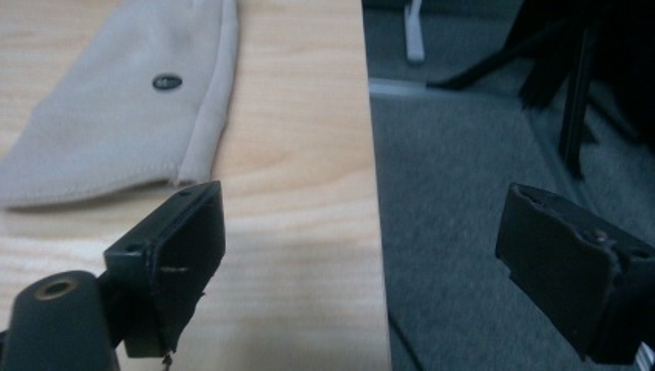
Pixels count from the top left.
> Is the spot at pixel (331, 156) located more distant from the camera compared to the spot at pixel (147, 286)?
1: No
2: Yes
2
> What distance is the spot at pixel (96, 190) from the camera at?
1: 47 cm
2: 89 cm
3: 13 cm
4: 25 cm
3
> Please tell me whether the spot at pixel (431, 61) or the spot at pixel (36, 232) is farther from the camera.
1: the spot at pixel (431, 61)
2: the spot at pixel (36, 232)
1
> Which sits in front relative to the camera, the spot at pixel (78, 231) or the spot at pixel (561, 314)?
1: the spot at pixel (78, 231)
2: the spot at pixel (561, 314)
2
